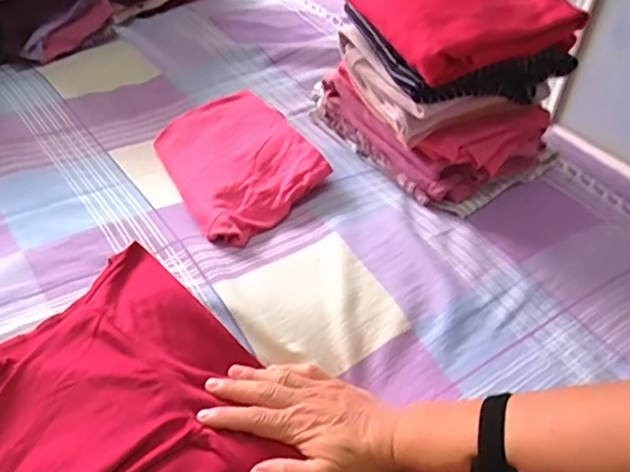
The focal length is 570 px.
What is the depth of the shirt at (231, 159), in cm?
72.0
